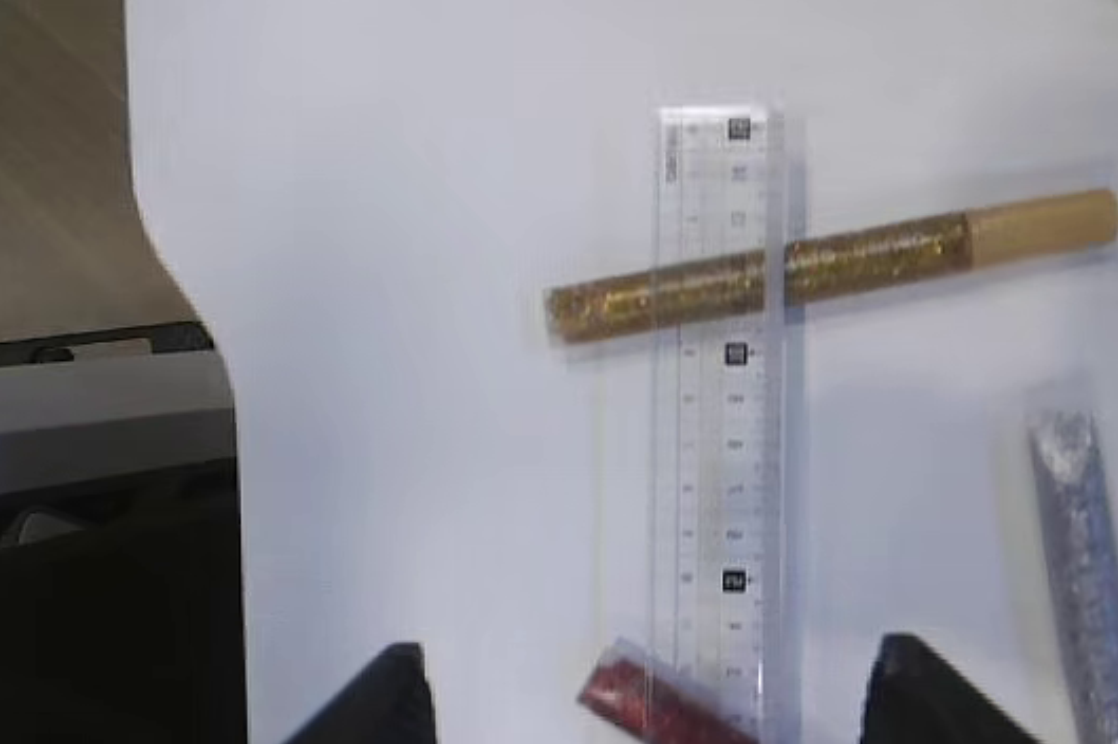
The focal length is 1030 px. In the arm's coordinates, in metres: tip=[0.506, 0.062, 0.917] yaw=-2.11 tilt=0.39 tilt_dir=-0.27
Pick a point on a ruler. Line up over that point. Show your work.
Ruler: at (719, 457)
Where the gripper would land: (691, 531)
Gap right in the image ≈ 0.007 m
Gap up in the image ≈ 0.018 m
Image right, in the arm's axes = (cos(yaw), sin(yaw)) = (cos(-2.11), sin(-2.11)) = (-0.513, -0.858)
Image up, in the arm's axes = (-sin(yaw), cos(yaw)) = (0.858, -0.513)
Move = gap right × image right + gap up × image up = 0.007 × (-0.513, -0.858) + 0.018 × (0.858, -0.513) = (0.012, -0.015) m
New position = tip + move = (0.506, 0.062) + (0.012, -0.015) = (0.518, 0.047) m
Length of the move = √(0.012² + (-0.015)²) = 0.019 m
Lined up already (within 0.02 m)? 0.019 < 0.02, so yes
